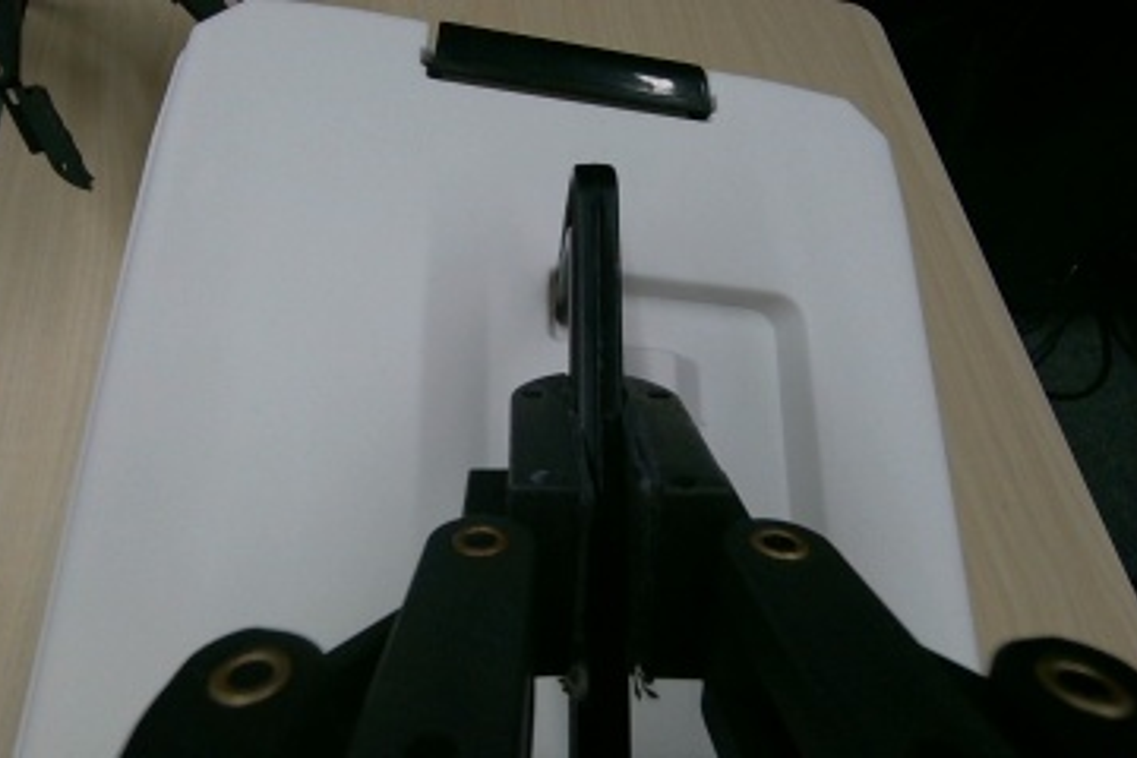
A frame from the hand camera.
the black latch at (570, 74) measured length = 2.6in.
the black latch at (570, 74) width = 0.5in.
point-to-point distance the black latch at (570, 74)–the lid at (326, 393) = 3.5in.
